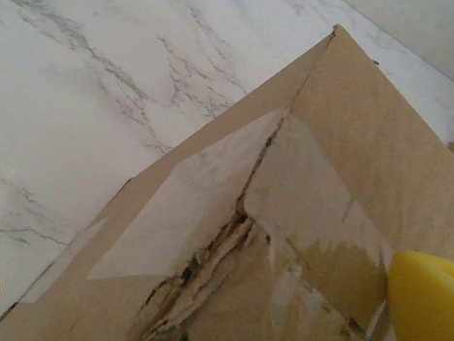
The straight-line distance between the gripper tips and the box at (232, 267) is 0.03 m.
